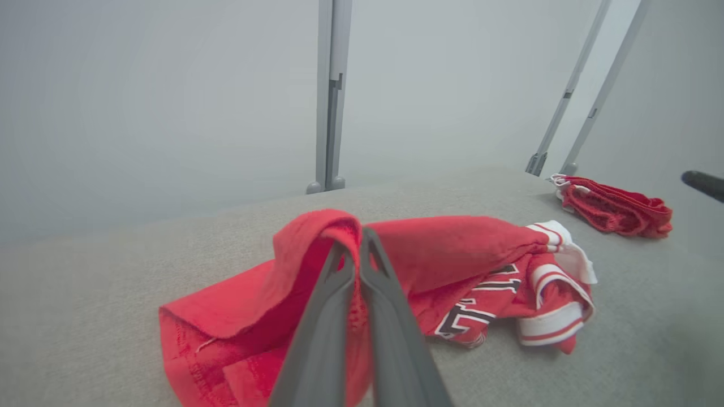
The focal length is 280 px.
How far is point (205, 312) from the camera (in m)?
0.210
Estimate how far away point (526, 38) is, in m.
0.835
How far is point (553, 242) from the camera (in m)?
0.249
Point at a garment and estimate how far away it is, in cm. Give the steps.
Pixel: (619, 211)
Endpoints: (603, 231), (615, 188)
Size in pixels = √((615 − 603)² + (231 − 188)²) = 45 px
Physical size ≈ 6.7 cm
Depth = focal length × physical size ÷ size in pixels = 280 × 6.7 ÷ 45 = 41.7 cm
